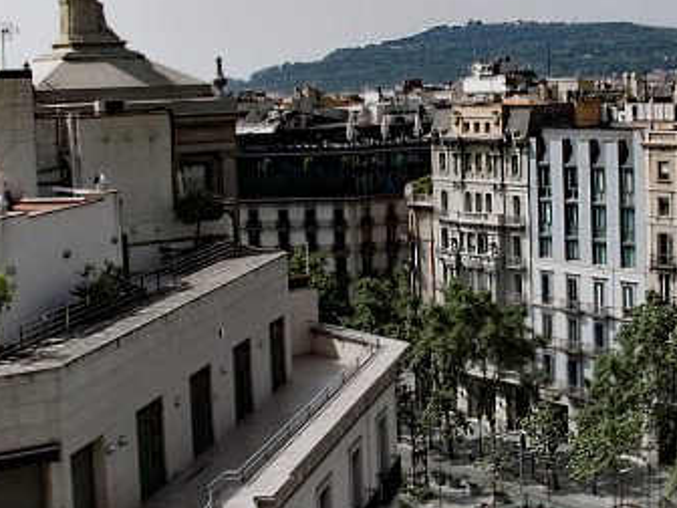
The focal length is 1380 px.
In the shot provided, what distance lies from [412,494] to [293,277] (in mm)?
27360

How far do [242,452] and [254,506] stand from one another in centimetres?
503

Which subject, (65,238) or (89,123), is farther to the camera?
(89,123)

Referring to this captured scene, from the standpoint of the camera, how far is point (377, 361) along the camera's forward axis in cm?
3547

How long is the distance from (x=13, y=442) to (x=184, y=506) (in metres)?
4.71

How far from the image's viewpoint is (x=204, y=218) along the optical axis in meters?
36.6

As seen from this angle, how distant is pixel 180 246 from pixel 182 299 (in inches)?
356

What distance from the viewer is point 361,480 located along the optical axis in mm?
33306

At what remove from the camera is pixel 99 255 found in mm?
29150

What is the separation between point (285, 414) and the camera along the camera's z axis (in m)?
31.8

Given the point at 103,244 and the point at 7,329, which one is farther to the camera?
the point at 103,244

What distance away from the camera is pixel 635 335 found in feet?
246

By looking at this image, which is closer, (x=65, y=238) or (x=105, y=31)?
(x=65, y=238)

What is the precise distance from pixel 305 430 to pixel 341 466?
2.43 m

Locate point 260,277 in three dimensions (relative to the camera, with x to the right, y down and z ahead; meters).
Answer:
(-1.78, 0.53, 31.97)

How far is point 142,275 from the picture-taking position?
103 ft

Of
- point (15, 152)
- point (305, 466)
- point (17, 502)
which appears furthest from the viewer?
point (15, 152)

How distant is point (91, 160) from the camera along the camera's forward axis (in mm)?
35542

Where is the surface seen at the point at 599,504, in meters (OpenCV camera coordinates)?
(14.85, 14.25, 78.33)

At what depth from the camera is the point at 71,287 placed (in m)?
27.4

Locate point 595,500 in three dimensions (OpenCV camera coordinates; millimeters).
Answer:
(14780, 14177, 79209)

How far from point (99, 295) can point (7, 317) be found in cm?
332

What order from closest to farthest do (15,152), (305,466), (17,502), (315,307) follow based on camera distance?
(17,502)
(305,466)
(15,152)
(315,307)
